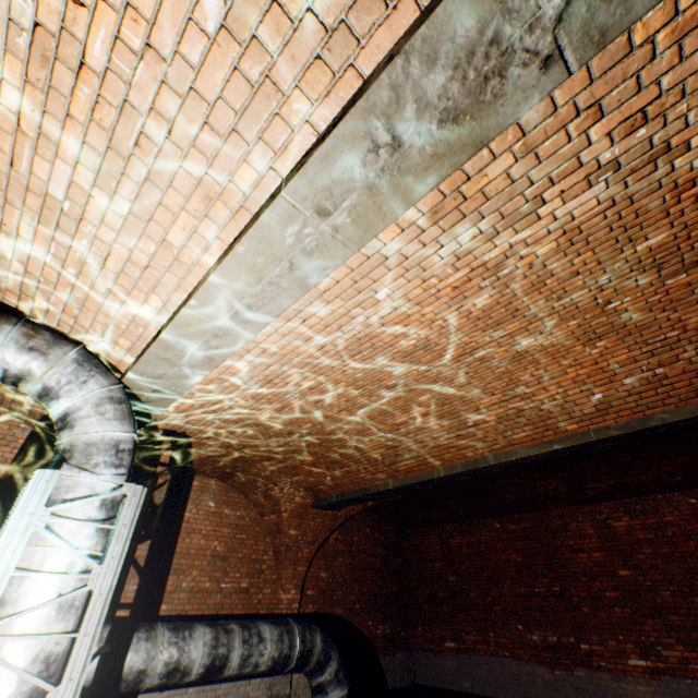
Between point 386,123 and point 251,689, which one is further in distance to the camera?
point 251,689

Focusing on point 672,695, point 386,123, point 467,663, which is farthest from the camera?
point 467,663

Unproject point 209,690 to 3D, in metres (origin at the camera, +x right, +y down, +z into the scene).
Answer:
(-2.54, 6.25, 6.38)

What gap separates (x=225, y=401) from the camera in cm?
445

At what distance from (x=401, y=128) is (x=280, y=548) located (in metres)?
8.77

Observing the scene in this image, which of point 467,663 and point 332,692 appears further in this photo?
point 467,663

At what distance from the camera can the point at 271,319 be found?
268 centimetres

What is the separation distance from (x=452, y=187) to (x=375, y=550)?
10.9 m

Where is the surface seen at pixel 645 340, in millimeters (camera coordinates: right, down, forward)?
(3026, -84, 3566)

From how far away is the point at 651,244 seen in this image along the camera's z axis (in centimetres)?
267

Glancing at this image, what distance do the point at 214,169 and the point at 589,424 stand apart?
520cm

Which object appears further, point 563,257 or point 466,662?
point 466,662

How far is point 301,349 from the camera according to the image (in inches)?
138

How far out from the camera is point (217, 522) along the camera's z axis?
7676mm

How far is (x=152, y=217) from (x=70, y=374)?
6.02 feet

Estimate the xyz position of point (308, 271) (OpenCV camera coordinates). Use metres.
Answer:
(-0.27, -0.51, 2.28)

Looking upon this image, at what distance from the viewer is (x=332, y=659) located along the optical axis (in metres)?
5.44

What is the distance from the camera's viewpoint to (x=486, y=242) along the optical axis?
248 centimetres

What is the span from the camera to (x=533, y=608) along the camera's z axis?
8.33 m

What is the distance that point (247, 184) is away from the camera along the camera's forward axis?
199 centimetres

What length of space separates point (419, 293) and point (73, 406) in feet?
10.4

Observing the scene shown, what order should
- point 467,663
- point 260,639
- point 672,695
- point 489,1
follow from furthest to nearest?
point 467,663
point 672,695
point 260,639
point 489,1

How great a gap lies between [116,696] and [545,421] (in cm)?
787
